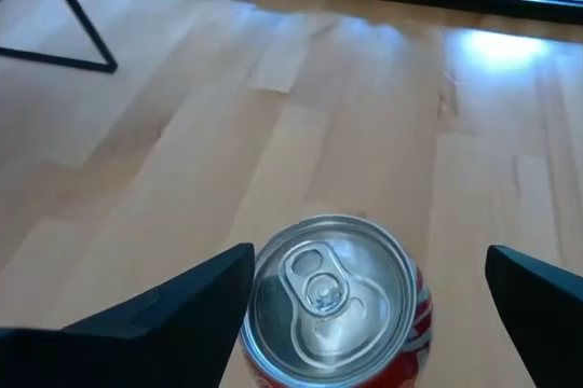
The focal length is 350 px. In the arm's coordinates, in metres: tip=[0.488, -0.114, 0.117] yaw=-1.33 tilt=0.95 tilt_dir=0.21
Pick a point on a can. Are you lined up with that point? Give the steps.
Can: pixel (337, 329)
Going straight down, the gripper lands at: (368, 261)
Error right in the picture ≈ -0.009 m
Error up in the picture ≈ -0.020 m
Picture right, in the arm's axes = (cos(yaw), sin(yaw)) = (cos(-1.33), sin(-1.33)) = (0.238, -0.971)
Picture up, in the arm's axes = (-sin(yaw), cos(yaw)) = (0.971, 0.238)
Move = error right × picture right + error up × picture up = -0.009 × (0.238, -0.971) + (-0.020) × (0.971, 0.238) = (-0.022, 0.004) m
Target = tip + move = (0.488, -0.114) + (-0.022, 0.004) = (0.466, -0.110) m
Length of the move = √((-0.022)² + 0.004²) = 0.022 m
Lined up (within 0.02 m)? 0.022 ≥ 0.02, so no
